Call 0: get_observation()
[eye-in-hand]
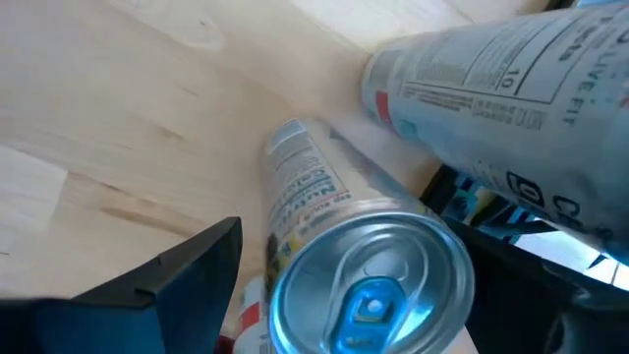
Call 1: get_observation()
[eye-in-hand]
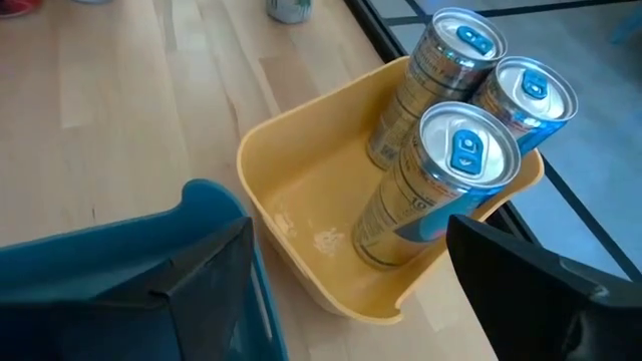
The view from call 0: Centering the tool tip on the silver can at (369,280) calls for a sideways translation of 0.1 inches to the right.
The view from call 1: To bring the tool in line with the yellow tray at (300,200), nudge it left.
